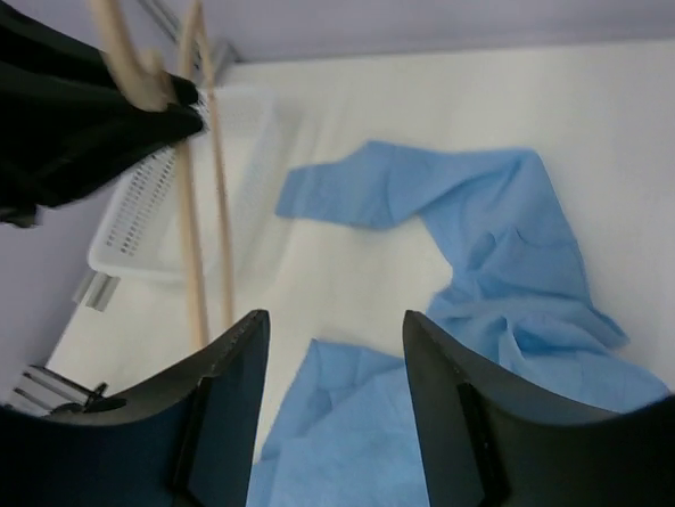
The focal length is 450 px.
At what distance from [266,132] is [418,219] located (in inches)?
10.77

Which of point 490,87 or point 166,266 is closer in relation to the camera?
point 490,87

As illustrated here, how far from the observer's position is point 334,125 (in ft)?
2.547

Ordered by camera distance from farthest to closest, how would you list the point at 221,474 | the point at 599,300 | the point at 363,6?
the point at 363,6 > the point at 599,300 > the point at 221,474

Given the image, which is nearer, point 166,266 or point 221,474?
point 221,474

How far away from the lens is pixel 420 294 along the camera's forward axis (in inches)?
22.96

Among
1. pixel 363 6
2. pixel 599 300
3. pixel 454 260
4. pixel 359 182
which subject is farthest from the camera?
pixel 363 6

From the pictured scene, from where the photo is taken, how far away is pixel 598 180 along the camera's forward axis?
1.833 ft

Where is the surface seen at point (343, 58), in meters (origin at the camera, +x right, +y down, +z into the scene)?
(0.011, -0.369, 0.846)

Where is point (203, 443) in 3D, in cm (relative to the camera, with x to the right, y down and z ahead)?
(-2.3, 3.3, 7.6)

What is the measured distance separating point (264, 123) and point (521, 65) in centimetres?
40.5

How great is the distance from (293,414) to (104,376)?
1.190 ft

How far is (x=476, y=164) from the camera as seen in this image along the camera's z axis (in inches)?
24.17

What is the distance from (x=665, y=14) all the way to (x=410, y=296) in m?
0.505

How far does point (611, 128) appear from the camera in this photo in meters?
0.583

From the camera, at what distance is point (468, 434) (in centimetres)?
7.4

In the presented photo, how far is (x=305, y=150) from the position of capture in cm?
77.7

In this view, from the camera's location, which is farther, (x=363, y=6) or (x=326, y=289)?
(x=363, y=6)

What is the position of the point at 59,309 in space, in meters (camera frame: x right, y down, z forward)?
(-0.524, 0.105, 0.833)

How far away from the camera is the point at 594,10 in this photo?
616 mm

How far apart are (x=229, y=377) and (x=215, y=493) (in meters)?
0.022

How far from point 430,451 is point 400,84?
0.742 meters

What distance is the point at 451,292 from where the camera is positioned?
55.8 cm
